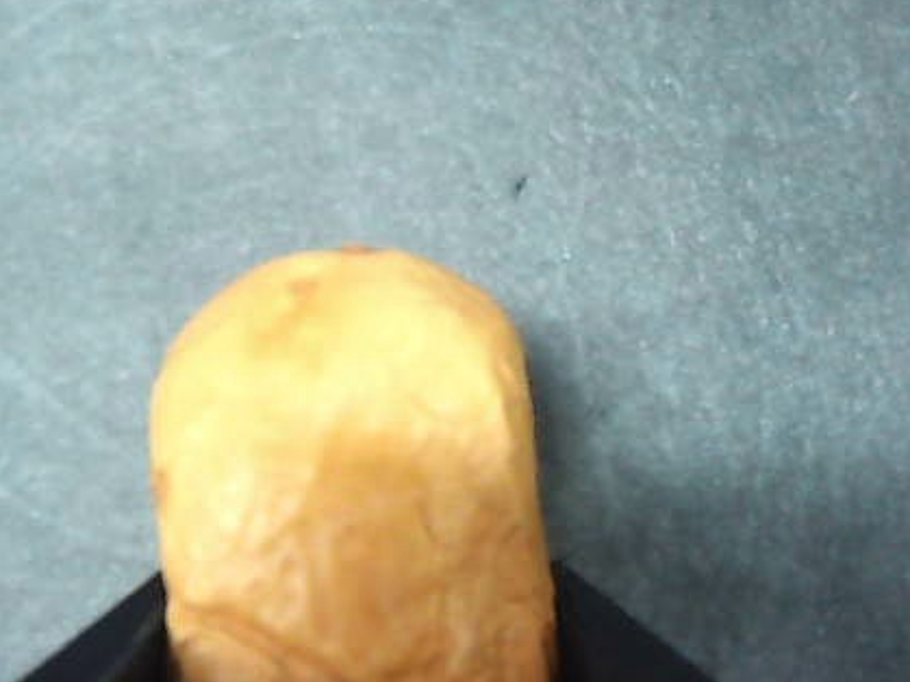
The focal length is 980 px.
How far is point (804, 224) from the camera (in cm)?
16.1
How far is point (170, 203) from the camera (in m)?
0.157
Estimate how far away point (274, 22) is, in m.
0.160
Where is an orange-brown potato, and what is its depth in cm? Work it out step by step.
Pixel: (355, 500)
Endpoints: (166, 586), (547, 563)
Size in pixels = √((547 − 166)² + (586 − 563)²) = 382 px
Physical size ≈ 4.0 cm
Depth = focal length × physical size ÷ size in pixels = 980 × 4.0 ÷ 382 = 10.3 cm
